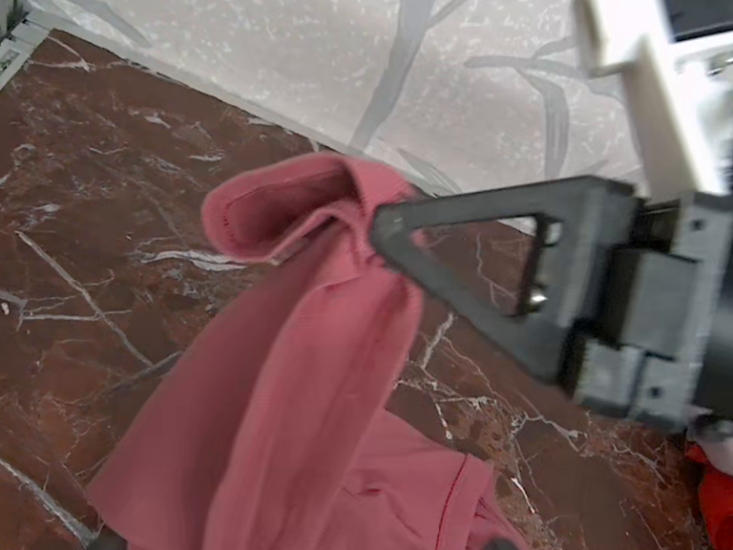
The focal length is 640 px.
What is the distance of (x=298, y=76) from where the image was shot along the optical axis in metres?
0.657

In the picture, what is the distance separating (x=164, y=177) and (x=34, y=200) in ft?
0.365

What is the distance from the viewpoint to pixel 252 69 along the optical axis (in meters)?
0.656

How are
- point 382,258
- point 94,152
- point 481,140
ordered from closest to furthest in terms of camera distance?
point 382,258, point 94,152, point 481,140

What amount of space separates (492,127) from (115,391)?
451 mm

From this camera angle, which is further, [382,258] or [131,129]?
[131,129]

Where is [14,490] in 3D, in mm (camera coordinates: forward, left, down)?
(374, 209, 118)

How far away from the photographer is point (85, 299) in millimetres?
457

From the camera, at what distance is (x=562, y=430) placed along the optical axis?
1.929 feet

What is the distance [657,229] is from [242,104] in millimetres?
520

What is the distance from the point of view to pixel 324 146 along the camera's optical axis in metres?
0.664

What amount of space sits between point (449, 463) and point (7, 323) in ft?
1.059

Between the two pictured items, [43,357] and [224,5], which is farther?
[224,5]

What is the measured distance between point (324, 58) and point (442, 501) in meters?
0.404

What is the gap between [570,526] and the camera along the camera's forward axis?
1.758ft

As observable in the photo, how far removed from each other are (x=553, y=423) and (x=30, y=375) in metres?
0.423

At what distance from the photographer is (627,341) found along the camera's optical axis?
0.647ft

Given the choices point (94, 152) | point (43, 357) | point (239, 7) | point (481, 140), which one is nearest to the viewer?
point (43, 357)

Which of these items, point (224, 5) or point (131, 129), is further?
point (224, 5)

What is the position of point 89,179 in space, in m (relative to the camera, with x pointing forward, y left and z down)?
(0.514, 0.233, -0.075)

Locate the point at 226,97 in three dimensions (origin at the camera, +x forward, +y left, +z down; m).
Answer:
(0.650, 0.148, -0.174)

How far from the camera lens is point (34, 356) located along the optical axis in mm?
418

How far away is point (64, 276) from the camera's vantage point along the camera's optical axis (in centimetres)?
45.9
